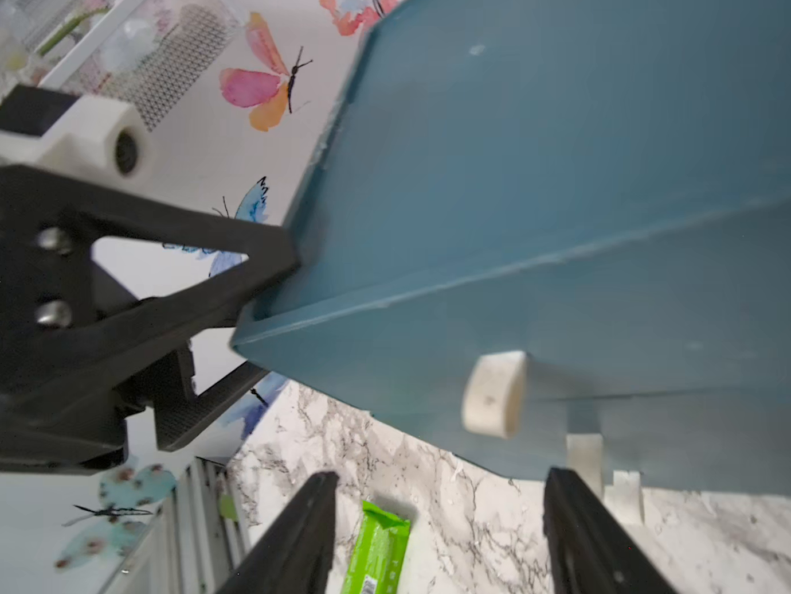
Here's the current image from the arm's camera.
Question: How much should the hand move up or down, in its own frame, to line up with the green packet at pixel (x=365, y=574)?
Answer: 9.1 inches down

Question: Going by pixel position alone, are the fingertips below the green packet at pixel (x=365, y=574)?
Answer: no

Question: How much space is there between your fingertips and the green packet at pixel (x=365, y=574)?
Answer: ~10.2 inches

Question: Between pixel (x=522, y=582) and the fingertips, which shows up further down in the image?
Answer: pixel (x=522, y=582)

